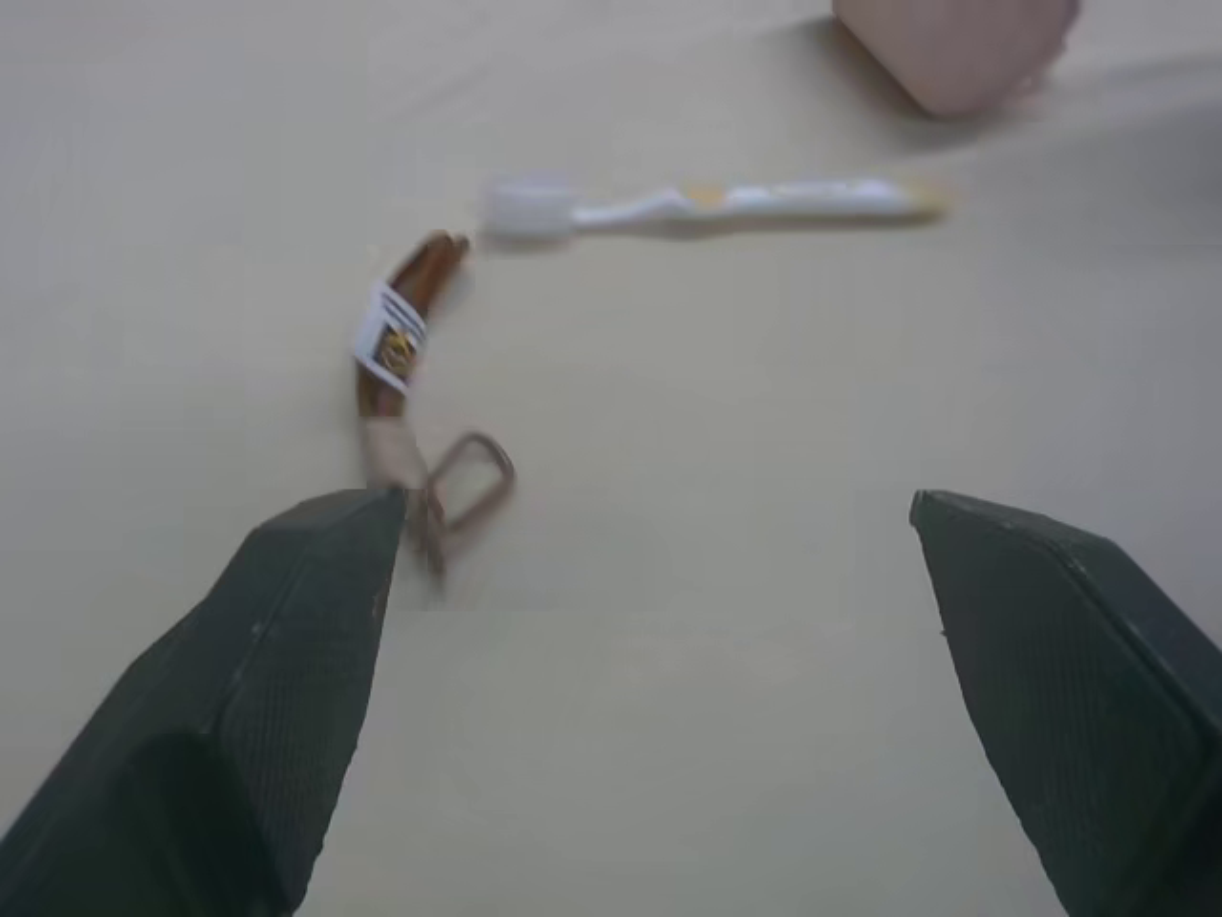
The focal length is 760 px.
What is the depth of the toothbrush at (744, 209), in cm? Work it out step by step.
True span ≈ 18.8 cm
Opposite edges: (484, 209), (944, 209)
Span in pixels = 944 - 484 = 460 px
Distance from the camera = focal length · true span / span in pixels = 760 · 18.8 / 460 = 31.1 cm
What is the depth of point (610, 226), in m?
0.301
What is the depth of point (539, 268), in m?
0.289
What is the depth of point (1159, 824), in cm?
6.0
